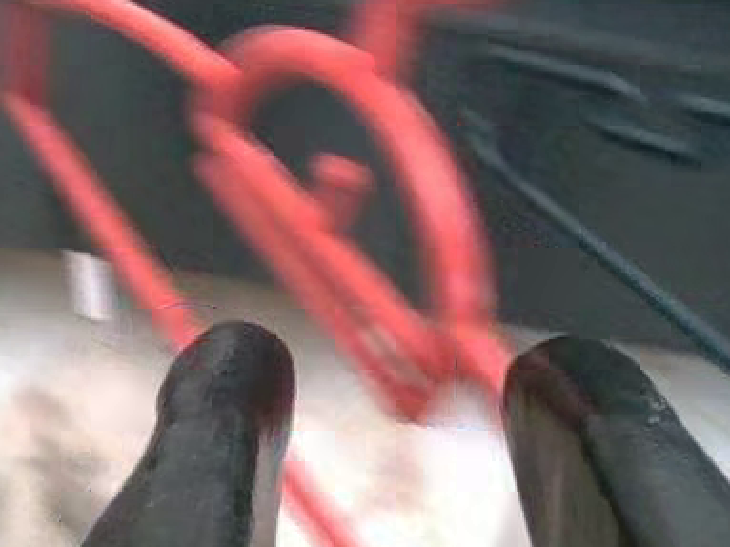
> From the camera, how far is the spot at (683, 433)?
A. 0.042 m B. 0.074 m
B. 0.074 m
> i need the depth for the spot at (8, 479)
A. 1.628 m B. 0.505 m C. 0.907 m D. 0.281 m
C. 0.907 m
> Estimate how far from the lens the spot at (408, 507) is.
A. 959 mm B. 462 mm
A. 959 mm
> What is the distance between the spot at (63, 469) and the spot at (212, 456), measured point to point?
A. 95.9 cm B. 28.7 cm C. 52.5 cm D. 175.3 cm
A. 95.9 cm
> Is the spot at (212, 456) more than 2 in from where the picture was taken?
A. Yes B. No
A. Yes
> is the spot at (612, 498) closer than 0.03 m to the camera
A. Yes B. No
B. No
